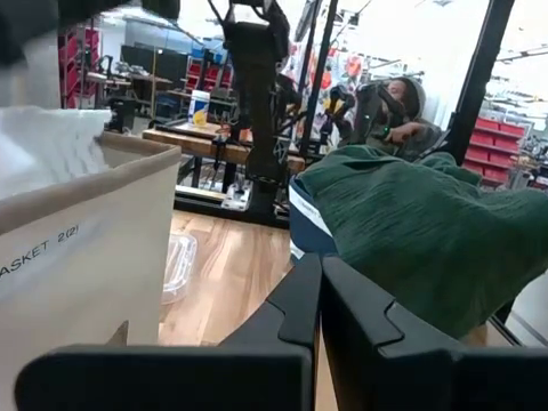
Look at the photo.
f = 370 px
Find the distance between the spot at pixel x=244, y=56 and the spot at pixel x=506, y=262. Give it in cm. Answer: 42.9
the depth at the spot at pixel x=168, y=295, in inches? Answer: 18.2
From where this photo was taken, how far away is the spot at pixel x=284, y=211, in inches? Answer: 30.1
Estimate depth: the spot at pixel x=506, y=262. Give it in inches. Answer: 13.2
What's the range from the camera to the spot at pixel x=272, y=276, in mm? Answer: 533
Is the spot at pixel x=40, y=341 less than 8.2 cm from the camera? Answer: no
